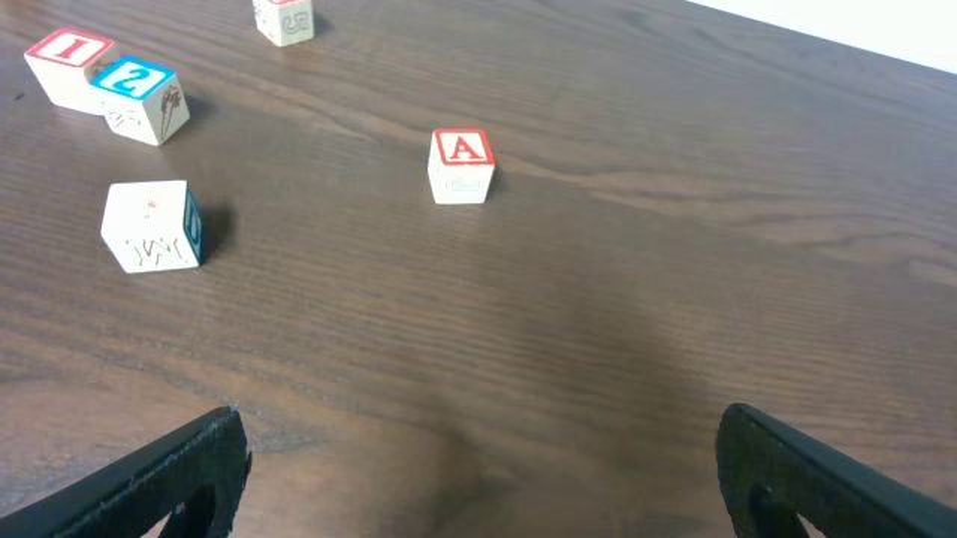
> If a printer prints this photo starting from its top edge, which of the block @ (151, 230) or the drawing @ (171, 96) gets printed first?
the drawing
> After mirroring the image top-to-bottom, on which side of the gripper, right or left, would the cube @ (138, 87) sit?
left
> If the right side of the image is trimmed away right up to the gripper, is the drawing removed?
no
